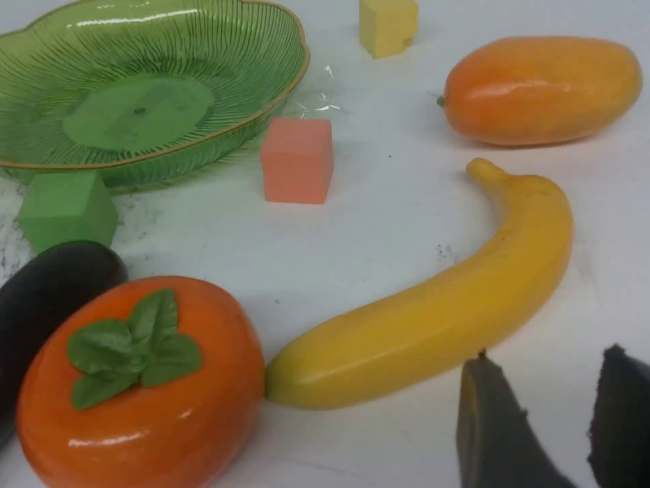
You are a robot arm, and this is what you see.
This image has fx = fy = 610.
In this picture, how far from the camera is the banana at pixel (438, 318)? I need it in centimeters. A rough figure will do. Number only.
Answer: 25
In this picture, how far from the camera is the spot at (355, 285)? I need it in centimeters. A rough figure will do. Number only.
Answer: 31
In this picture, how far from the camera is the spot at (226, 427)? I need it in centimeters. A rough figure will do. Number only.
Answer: 20
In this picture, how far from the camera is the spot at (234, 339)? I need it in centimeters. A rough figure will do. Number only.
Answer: 22
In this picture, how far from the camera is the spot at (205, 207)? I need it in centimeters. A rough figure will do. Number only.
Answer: 36
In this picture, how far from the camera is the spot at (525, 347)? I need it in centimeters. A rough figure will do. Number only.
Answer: 28
